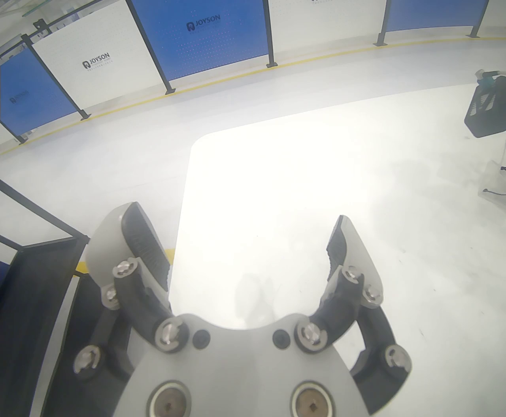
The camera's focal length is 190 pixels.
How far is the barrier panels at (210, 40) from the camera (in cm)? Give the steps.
True size ≈ 146.7 cm
Edge pixels: (148, 40), (267, 40)
Size in pixels = 267 - 148 = 119 px
Distance from the camera = focal length × true size / size in pixels = 190 × 146.7 / 119 = 234.2 cm
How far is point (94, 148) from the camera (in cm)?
212.1
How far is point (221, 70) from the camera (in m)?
2.526
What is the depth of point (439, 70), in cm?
170.8
